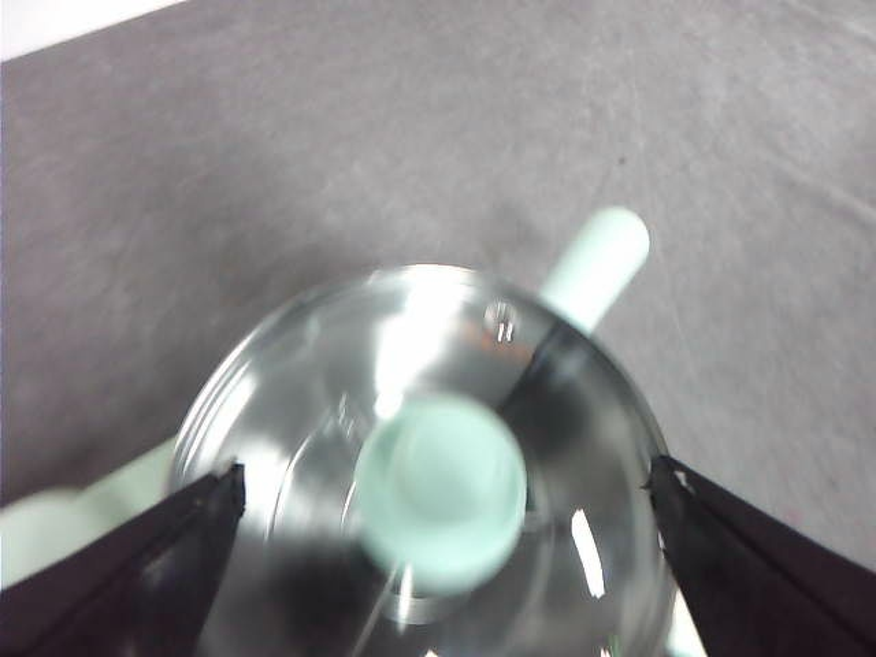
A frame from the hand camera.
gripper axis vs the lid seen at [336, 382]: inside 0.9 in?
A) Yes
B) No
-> B)
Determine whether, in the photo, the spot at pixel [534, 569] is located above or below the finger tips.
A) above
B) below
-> B)
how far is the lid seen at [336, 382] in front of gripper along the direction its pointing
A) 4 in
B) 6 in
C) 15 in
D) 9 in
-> A)
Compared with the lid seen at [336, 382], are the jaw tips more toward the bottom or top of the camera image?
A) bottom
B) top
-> A)
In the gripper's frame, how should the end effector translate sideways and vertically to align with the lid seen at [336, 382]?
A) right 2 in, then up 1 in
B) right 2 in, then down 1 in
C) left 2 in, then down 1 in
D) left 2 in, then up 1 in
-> C)
